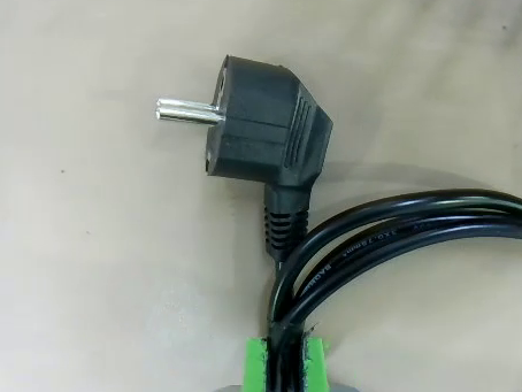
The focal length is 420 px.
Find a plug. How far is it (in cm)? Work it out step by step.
Position in the image: (270, 130)
Edges: (225, 176), (315, 103)
Apparent span = √((315 − 225)² + (176 − 103)²) = 116 px
Real span ≈ 3.5 cm
Depth = focal length × real span / apparent span = 420 × 3.5 / 116 = 12.7 cm
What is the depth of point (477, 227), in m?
0.137
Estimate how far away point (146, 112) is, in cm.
14.2
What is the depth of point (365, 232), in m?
0.146
